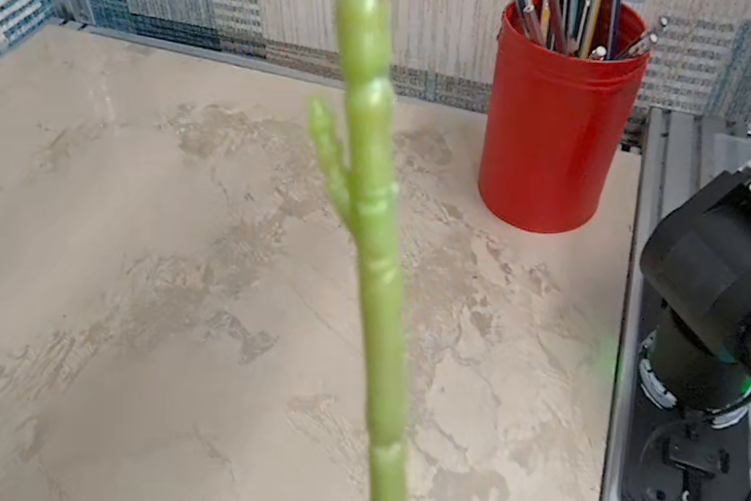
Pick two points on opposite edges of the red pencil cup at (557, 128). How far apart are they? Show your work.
Real span ≈ 10.4 cm
Opposite edges: (489, 106), (618, 149)
Apparent span = sqrt((618 - 489)^2 + (149 - 106)^2) = 136 px
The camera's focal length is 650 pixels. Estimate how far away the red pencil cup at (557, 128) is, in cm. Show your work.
Depth = focal length * real span / apparent span = 650 * 10.4 / 136 = 49.7 cm
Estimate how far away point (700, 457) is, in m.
0.40
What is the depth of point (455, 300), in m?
0.51
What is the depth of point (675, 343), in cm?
40.9
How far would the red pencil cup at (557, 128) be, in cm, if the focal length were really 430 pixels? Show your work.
Depth = focal length * real span / apparent span = 430 * 10.4 / 136 = 32.9 cm
